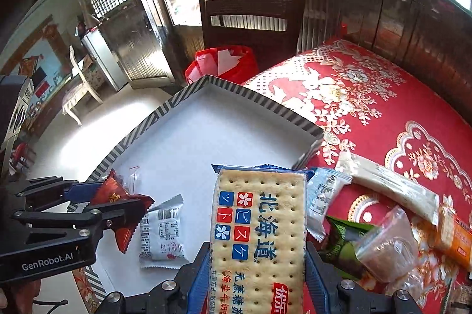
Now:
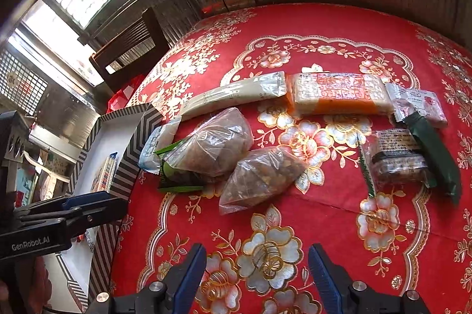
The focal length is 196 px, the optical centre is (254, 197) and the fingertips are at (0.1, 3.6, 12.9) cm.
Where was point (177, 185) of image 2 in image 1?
[339, 268]
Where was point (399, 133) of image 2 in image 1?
[469, 291]
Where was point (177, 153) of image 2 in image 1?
[364, 244]
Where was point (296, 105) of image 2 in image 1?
[439, 242]
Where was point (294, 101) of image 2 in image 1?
[439, 237]
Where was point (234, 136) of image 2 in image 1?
[413, 260]
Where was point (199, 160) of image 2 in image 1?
[385, 267]
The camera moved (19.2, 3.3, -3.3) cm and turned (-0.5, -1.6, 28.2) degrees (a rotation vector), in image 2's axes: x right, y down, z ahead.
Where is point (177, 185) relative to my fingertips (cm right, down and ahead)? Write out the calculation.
Same point in image 1: (339, 268)
Lens distortion: too large to triangulate
Estimated depth ≈ 20.1 cm
Right of the camera ≈ -8.3 cm
Down from the camera ≈ -1.3 cm
Offset = (right, down, depth) − fingertips = (-8.3, -1.3, 20.1) − (0.1, 3.6, 12.9) = (-8.4, -4.9, 7.2) cm
Between the fingers? no
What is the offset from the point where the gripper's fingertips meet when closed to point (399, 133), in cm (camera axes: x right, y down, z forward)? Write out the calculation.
Same point in image 1: (469, 291)
Lens distortion: too large to triangulate
Estimated depth ≈ 13.8 cm
Right of the camera ≈ 13.4 cm
Down from the camera ≈ -5.9 cm
Offset = (right, down, depth) − fingertips = (13.4, -5.9, 13.8) − (0.1, 3.6, 12.9) = (13.3, -9.5, 0.9) cm
Between the fingers? no
